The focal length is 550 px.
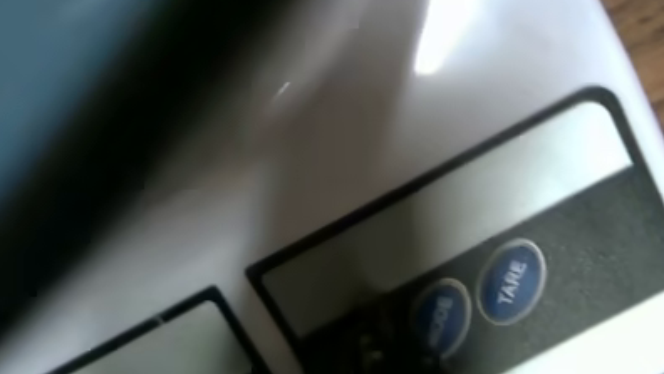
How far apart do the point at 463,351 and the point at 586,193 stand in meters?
0.04

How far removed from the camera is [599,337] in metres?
0.09

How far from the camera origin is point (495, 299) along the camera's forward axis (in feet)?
0.31

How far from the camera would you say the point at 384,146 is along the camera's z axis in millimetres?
89

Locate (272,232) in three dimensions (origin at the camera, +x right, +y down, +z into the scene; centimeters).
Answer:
(-1.0, 0.8, 9.3)

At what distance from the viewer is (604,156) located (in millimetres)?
88

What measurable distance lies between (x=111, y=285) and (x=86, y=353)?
0.54 inches

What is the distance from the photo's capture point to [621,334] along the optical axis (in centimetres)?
9.4

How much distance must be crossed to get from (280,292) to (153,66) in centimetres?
4.5

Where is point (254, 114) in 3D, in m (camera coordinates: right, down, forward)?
(-0.013, -0.012, 0.091)

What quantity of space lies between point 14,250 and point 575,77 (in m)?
0.10

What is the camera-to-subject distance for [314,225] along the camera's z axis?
0.09m

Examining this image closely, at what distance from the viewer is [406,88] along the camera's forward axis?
3.46 inches

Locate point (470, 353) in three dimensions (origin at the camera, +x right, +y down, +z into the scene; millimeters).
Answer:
(25, 29, 96)

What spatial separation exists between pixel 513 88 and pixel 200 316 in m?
0.07

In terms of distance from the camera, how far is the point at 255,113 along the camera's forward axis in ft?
0.30

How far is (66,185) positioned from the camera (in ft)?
0.32
